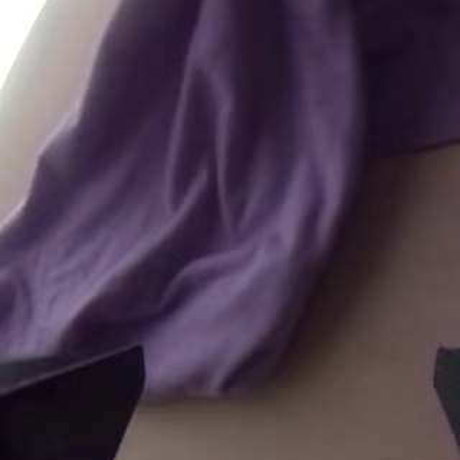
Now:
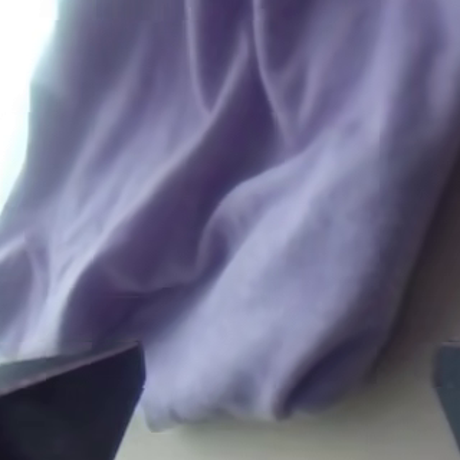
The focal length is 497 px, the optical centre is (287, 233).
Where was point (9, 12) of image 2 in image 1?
out of view
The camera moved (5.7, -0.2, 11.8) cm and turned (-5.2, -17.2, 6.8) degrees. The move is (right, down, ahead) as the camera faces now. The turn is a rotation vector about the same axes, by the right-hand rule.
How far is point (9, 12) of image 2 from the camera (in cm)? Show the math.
Match in image 1: out of view, so can't triangulate
Depth ~ 46.9 cm
